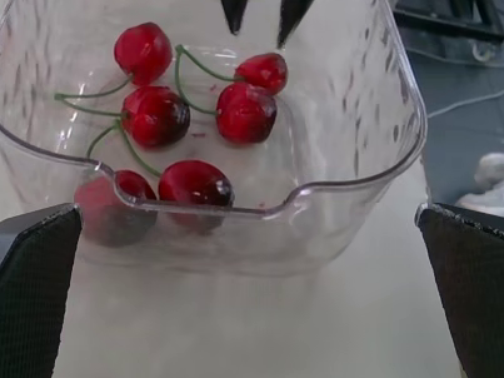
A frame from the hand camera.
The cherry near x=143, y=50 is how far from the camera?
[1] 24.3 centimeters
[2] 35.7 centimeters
[1]
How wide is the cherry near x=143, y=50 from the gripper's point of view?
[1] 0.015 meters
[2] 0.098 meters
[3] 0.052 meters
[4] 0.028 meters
[4]
